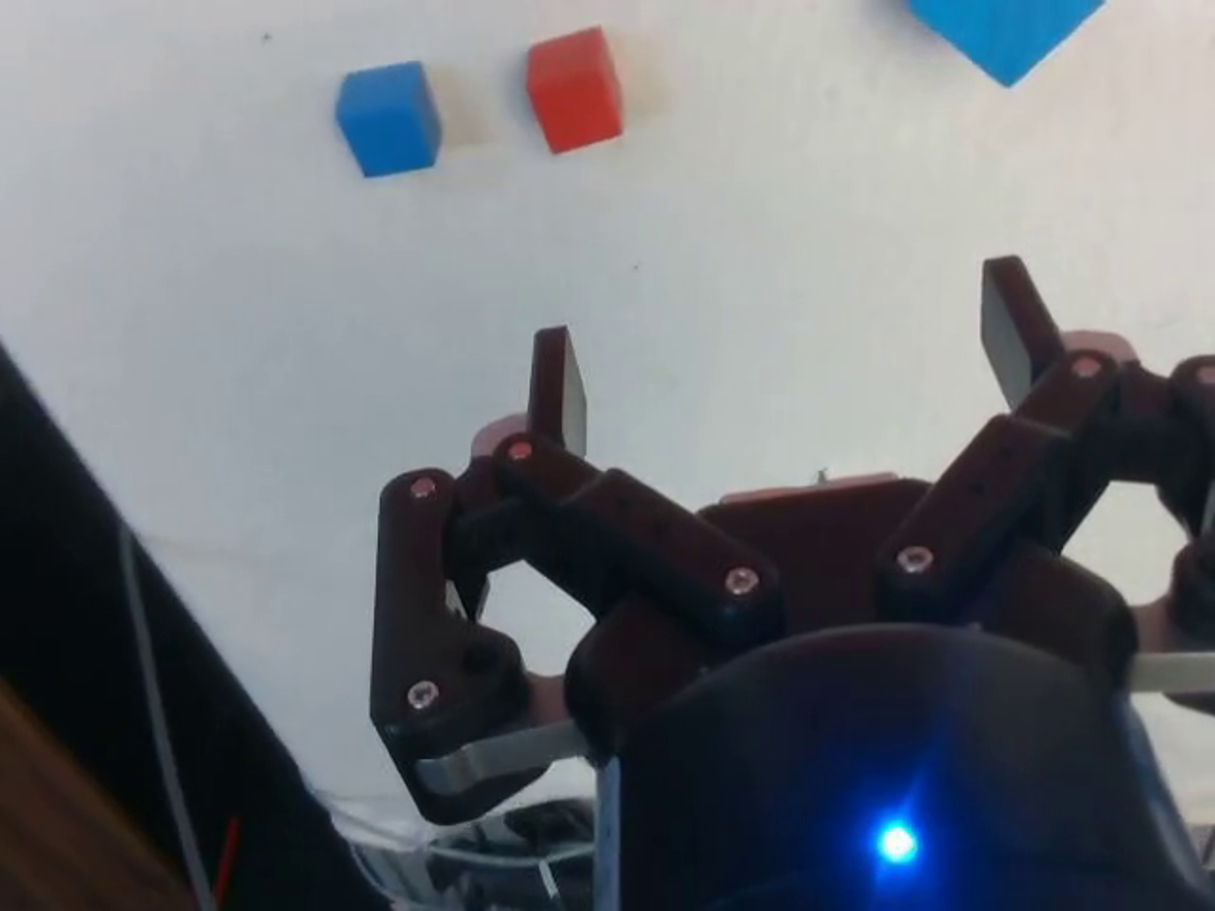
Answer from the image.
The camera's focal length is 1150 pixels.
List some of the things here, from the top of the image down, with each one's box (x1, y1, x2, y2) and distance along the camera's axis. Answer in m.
1. red cube: [526, 27, 623, 154], 0.414 m
2. blue square object: [336, 61, 442, 178], 0.426 m

